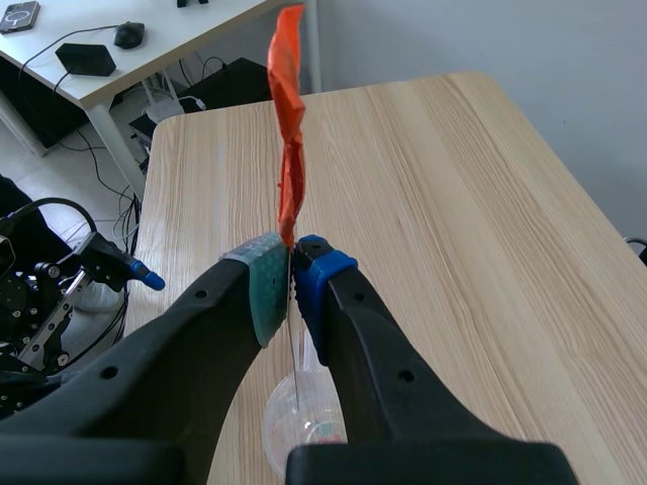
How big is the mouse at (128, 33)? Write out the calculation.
Real span ≈ 6.0 cm
Endpoints: (128, 22), (128, 49)
Apparent span = 49 - 22 = 27 px
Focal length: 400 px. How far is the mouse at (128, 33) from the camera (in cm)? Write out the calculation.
Distance from the camera = focal length × real span / apparent span = 400 × 6.0 / 27 = 88.9 cm
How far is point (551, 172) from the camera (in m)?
0.561
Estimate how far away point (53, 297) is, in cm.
35.0
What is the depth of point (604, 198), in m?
1.030
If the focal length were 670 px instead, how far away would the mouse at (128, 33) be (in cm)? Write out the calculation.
Distance from the camera = focal length × real span / apparent span = 670 × 6.0 / 27 = 148.9 cm
